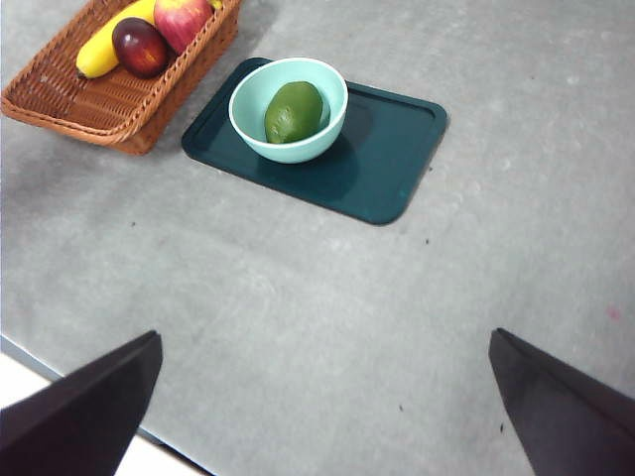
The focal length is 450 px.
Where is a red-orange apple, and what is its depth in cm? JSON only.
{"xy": [184, 20], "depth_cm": 51.9}
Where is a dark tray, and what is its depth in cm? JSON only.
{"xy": [397, 160], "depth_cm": 45.9}
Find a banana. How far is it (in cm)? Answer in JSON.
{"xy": [100, 52], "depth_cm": 53.3}
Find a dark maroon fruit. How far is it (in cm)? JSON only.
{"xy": [140, 47], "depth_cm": 51.4}
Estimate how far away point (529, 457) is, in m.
0.104
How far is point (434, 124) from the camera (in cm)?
47.1
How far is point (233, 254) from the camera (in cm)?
43.2
